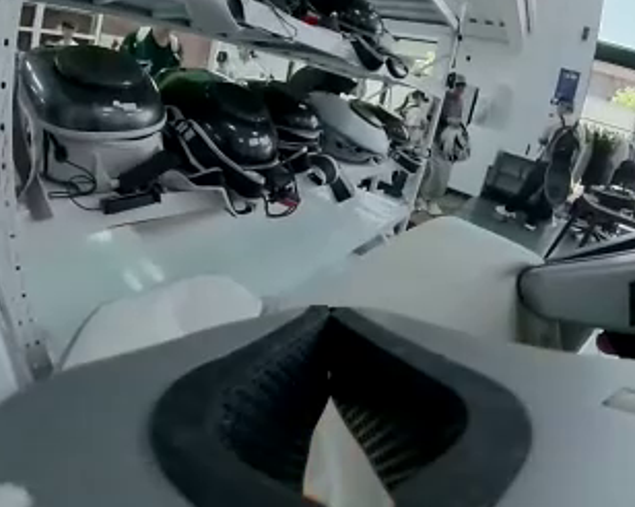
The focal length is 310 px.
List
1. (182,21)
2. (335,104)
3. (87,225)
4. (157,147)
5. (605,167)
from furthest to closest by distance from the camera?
(605,167)
(335,104)
(182,21)
(157,147)
(87,225)

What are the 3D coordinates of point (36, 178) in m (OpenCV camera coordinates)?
(-0.475, -0.094, 0.414)

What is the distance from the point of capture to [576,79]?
3.012 metres

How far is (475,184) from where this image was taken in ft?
13.701

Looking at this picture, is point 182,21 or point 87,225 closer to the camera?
point 87,225

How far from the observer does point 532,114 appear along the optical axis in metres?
3.486

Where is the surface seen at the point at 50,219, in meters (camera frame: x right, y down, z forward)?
(-0.436, -0.028, 0.427)

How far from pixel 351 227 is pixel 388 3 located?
1242 mm

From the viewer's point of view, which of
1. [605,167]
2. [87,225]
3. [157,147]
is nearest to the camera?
[87,225]

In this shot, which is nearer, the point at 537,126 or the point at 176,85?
the point at 176,85

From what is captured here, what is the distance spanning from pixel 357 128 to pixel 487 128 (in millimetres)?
3781

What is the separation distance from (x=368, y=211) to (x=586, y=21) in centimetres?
435.0

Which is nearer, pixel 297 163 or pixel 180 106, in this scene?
pixel 180 106

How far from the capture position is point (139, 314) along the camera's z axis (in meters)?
0.578

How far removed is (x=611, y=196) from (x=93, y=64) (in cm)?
266.7

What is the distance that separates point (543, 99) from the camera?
334.8 cm

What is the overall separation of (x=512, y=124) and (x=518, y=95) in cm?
42.8

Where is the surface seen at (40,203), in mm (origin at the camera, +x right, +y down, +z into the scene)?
(-455, -53, 416)

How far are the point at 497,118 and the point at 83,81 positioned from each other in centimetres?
472.8

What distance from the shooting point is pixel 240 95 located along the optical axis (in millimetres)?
711

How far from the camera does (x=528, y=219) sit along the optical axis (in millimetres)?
3333

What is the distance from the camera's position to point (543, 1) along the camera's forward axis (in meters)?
2.752

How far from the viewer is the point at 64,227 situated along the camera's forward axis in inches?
17.57
